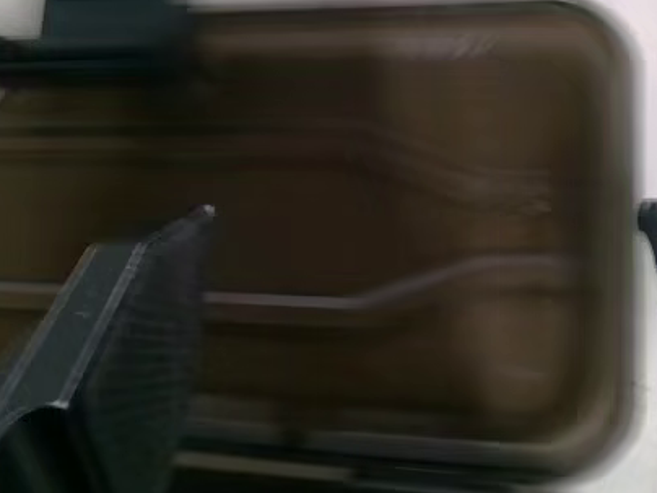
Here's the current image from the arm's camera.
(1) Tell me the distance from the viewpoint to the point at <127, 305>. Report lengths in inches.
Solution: 2.8
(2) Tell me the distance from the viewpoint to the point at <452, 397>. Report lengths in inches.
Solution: 4.5
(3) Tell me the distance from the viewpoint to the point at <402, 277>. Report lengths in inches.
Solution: 4.5
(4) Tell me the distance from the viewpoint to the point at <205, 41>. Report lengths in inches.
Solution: 4.9
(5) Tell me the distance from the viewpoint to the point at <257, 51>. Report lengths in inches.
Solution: 4.8
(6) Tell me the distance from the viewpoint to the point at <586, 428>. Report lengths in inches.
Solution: 4.6
